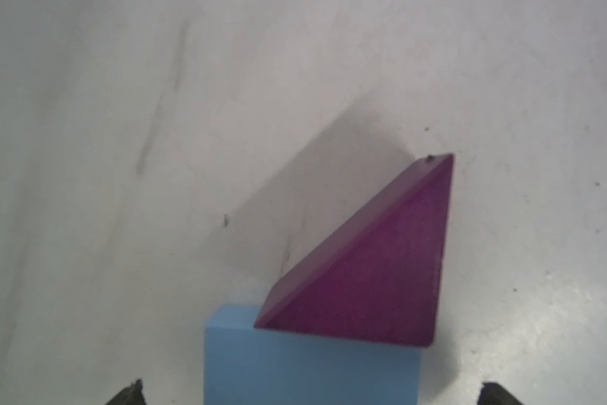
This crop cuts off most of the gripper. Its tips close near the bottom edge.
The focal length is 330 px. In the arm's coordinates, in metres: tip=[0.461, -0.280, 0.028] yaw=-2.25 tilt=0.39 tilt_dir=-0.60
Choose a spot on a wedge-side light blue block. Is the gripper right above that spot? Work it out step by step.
Wedge-side light blue block: pixel (275, 395)
Where the gripper would land: (297, 397)
Offset right in the image ≈ -0.006 m
Offset up in the image ≈ 0.004 m
Image right, in the arm's axes = (cos(yaw), sin(yaw)) = (cos(-2.25), sin(-2.25)) = (-0.628, -0.778)
Image up, in the arm's axes = (-sin(yaw), cos(yaw)) = (0.778, -0.628)
Move = offset right * image right + offset up * image up = -0.006 * (-0.628, -0.778) + 0.004 * (0.778, -0.628) = (0.007, 0.002) m
New position = tip + move = (0.461, -0.280) + (0.007, 0.002) = (0.468, -0.278) m
Length of the move = sqrt(0.007^2 + 0.002^2) = 0.007 m
Lined up (within 0.02 m)? 0.007 < 0.02, so yes
